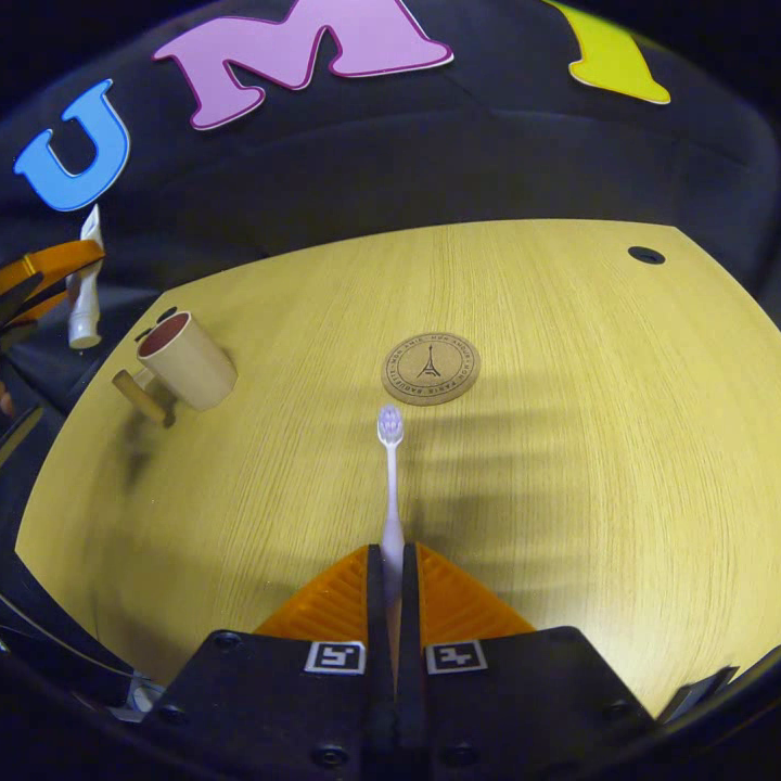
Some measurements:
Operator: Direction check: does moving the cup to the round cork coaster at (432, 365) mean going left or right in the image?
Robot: right
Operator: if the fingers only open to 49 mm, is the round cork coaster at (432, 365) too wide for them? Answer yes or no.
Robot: yes
